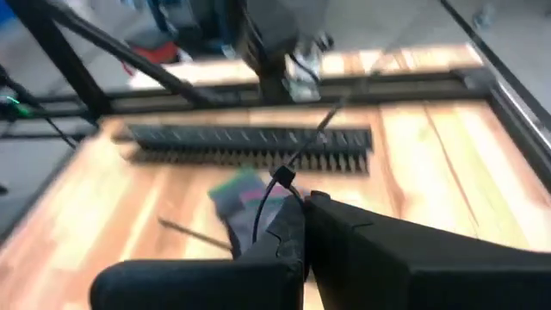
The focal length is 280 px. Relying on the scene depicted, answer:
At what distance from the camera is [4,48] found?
3172mm

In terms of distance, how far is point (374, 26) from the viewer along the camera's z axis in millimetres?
2525

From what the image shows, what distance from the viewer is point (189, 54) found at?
97.57 inches

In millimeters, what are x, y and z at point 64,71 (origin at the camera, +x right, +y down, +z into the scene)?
(-382, -153, 496)

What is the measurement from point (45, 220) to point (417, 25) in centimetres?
287.7

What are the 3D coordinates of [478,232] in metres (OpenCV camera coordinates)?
(0.235, 0.088, 0.321)

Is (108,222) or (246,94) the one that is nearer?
(108,222)

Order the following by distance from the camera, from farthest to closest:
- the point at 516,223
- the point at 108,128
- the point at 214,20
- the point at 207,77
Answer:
the point at 214,20 → the point at 207,77 → the point at 108,128 → the point at 516,223

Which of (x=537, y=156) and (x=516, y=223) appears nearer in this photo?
(x=516, y=223)

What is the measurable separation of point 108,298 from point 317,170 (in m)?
0.384

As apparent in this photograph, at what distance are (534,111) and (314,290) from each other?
1.996m

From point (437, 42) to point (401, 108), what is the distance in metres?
2.214

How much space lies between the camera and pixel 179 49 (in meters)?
2.260

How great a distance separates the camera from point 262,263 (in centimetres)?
3.7

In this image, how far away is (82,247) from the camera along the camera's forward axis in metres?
0.371

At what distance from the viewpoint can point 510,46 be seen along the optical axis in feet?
6.790

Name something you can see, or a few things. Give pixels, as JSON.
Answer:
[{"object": "thin black zip tie", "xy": [320, 129]}]

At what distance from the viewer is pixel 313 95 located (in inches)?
19.88
